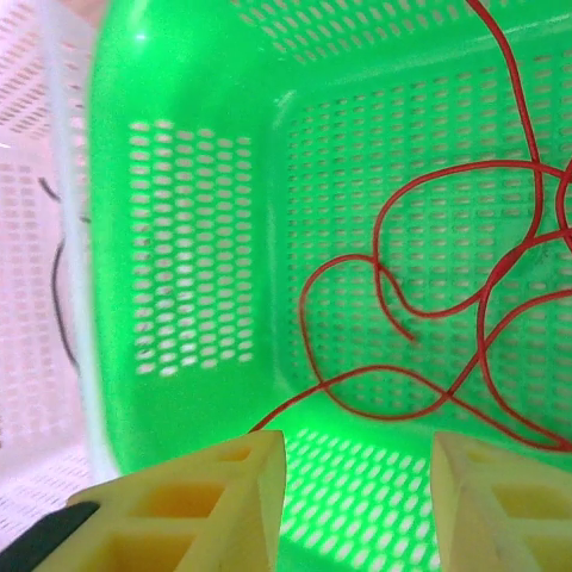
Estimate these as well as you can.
<question>Approach-axis distance from fingertips to the white basket at pixel (11,485), please. [m]</question>
<answer>0.188 m</answer>
<question>From the tips of the fingers, how far is it to the green basket at pixel (256,128) (m)?</question>
<answer>0.222 m</answer>
<question>Gripper-to-white basket at pixel (11,485) alignment offset, please. [m]</question>
<answer>left by 0.275 m / down by 0.237 m</answer>
